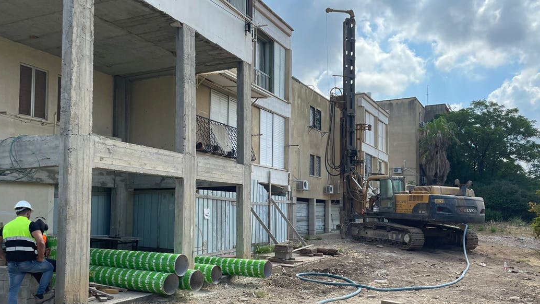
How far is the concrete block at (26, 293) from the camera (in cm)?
763.7
